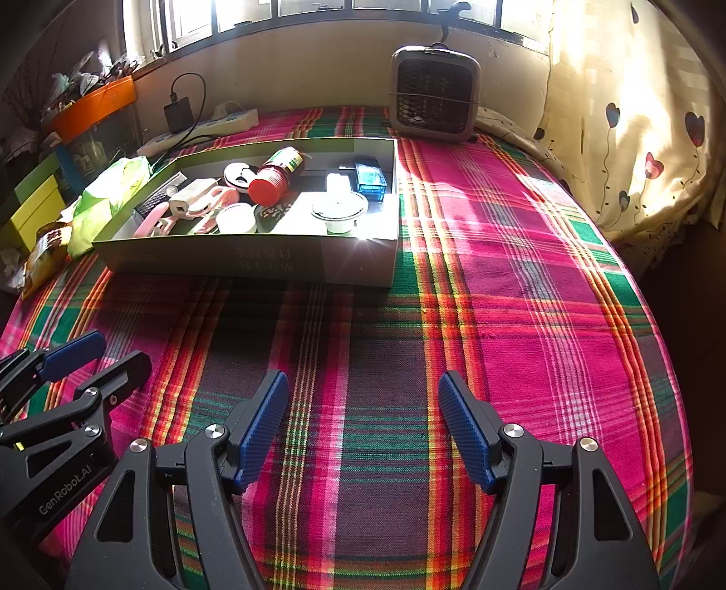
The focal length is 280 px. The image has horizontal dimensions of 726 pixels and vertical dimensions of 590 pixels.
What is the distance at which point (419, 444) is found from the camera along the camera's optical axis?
0.11 meters

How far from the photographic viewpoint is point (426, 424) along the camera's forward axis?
112 millimetres

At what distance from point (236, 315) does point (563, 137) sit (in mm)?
607

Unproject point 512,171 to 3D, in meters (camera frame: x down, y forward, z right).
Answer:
(-0.161, 0.276, 0.183)

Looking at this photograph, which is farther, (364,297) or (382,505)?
(364,297)

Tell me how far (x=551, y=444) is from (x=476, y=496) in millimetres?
44

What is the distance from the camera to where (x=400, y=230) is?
19.1cm

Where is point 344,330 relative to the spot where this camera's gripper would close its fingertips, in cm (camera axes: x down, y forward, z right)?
(-2.4, 1.2, -0.9)

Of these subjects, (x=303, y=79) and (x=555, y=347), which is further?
(x=303, y=79)

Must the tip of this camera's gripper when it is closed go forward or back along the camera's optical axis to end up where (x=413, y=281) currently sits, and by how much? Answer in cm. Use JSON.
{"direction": "forward", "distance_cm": 3.2}

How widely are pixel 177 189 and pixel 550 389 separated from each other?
0.33 m

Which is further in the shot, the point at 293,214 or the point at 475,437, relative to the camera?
the point at 293,214

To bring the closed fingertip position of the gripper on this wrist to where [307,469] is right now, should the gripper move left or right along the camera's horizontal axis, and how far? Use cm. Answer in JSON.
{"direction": "left", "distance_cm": 2.3}

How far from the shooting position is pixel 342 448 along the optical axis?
106 millimetres

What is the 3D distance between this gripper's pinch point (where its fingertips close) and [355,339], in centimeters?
2.2

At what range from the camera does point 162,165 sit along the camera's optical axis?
320mm

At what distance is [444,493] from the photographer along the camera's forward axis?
3.61 inches

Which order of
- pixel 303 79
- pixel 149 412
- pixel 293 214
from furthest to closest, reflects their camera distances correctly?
pixel 303 79, pixel 293 214, pixel 149 412

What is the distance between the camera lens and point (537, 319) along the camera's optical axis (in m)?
0.14

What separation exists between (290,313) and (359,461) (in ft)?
0.27

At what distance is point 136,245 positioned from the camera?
0.466ft

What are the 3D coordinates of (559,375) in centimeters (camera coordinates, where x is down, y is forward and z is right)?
(3.8, 12.0, 10.8)

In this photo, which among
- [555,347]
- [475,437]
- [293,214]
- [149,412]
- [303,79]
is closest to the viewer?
[475,437]

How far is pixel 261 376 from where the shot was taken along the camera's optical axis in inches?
4.93

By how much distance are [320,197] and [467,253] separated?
101 millimetres

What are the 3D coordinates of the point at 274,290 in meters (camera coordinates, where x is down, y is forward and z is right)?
(-0.008, 0.157, -0.050)

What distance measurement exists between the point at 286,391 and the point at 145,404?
3.39 inches
